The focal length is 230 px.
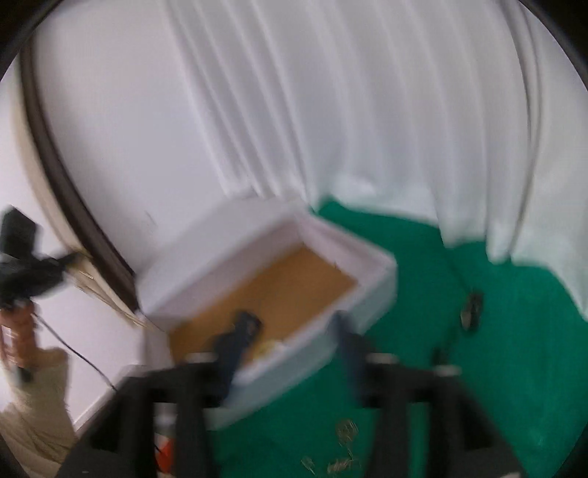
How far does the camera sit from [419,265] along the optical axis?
42.3 cm

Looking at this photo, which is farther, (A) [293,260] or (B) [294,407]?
(A) [293,260]

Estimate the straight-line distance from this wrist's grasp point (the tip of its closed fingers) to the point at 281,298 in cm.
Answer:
36.5

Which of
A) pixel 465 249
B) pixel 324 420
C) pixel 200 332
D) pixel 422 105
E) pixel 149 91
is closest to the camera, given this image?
pixel 324 420

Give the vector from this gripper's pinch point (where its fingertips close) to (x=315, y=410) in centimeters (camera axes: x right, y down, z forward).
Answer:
(3.6, 20.9, 15.5)

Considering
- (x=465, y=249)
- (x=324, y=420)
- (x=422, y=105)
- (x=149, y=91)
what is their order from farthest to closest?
(x=149, y=91) > (x=465, y=249) > (x=422, y=105) > (x=324, y=420)

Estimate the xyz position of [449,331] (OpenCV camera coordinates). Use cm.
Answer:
(26.7, 13.7, 29.5)

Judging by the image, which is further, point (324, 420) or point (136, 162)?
point (136, 162)

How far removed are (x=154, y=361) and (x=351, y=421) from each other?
1.267 ft

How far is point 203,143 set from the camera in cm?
95.6

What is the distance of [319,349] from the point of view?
1.075ft

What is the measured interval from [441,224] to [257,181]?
766 mm

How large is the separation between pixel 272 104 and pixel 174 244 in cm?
80.2

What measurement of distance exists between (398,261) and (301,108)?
0.475 m

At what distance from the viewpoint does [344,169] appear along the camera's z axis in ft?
2.011

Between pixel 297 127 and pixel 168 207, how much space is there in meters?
0.735

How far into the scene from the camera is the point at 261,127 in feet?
2.406

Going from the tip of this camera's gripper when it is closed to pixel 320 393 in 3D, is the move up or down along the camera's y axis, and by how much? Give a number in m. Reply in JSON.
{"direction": "down", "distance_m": 0.189}

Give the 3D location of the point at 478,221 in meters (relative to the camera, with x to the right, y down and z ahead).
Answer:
(0.410, -0.065, 0.365)

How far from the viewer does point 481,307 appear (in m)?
0.288

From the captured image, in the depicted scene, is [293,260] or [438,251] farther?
[293,260]

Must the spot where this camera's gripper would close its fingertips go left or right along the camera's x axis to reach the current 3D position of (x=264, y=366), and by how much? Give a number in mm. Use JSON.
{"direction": "left", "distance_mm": 39}

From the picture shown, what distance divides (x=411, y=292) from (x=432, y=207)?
0.752 feet

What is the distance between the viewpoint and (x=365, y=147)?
51.0cm

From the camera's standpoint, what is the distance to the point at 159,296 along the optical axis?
733 mm

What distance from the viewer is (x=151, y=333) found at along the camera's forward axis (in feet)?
1.394

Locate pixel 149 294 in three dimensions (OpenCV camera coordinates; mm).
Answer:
(-577, 177, 771)
